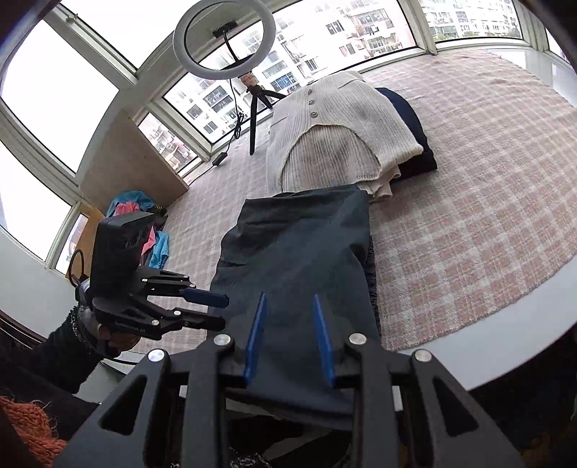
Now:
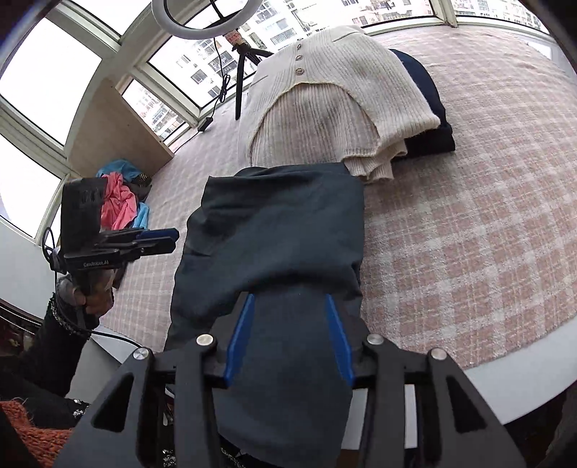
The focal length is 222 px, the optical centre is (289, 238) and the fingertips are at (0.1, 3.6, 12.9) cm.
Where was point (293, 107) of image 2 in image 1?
[312, 144]
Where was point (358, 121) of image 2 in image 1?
[364, 154]
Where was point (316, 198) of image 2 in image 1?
[335, 213]
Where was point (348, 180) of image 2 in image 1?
[359, 198]
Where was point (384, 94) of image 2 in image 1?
[381, 132]
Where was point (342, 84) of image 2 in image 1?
[349, 126]
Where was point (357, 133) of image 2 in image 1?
[363, 163]
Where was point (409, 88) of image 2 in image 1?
[399, 125]
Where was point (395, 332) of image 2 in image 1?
[407, 305]
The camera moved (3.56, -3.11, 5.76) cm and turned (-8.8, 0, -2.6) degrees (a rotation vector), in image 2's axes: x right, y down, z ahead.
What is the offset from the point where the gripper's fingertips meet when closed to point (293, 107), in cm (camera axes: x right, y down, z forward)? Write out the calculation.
Same point in image 1: (312, 144)
Lens distortion: too large to triangulate
Estimated depth ≈ 21.6 cm
Right of the camera ≈ 0.4 cm
Down from the camera ≈ -14.7 cm
From the fingertips = (right, down, depth) − fingertips = (0.4, -14.7, 21.6) − (0.1, 3.6, 12.9) = (0.3, -18.3, 8.7) cm
If I closed now, would that point be between the fingertips? no
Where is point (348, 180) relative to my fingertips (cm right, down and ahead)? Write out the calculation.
Same point in image 1: (359, 198)
Lens distortion: too large to triangulate
Estimated depth ≈ 18.2 cm
Right of the camera ≈ 5.1 cm
Down from the camera ≈ -5.0 cm
From the fingertips = (right, down, depth) − fingertips = (5.1, -5.0, 18.2) − (0.1, 3.6, 12.9) = (5.0, -8.6, 5.3) cm
If I closed now, would that point be between the fingertips? no
